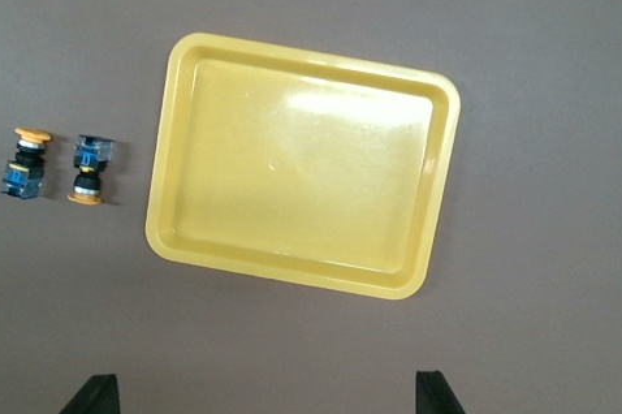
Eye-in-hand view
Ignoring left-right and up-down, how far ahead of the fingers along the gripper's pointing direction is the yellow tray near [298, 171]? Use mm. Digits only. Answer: 446
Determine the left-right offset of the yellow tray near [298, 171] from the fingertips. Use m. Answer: right by 0.012
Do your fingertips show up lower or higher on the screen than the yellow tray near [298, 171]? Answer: lower
